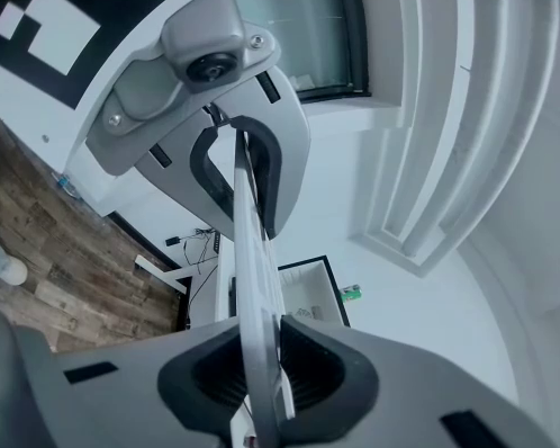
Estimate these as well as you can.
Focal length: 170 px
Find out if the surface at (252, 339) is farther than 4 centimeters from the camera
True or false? True.
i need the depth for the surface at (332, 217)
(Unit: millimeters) Around 1207 millimeters.
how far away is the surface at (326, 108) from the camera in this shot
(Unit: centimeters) 71 centimeters or so.
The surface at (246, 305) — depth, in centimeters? It's about 7 centimeters away.
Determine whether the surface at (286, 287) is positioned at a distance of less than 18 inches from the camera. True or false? False.
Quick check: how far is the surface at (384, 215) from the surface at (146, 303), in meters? Roughly 1.96 meters in a straight line.
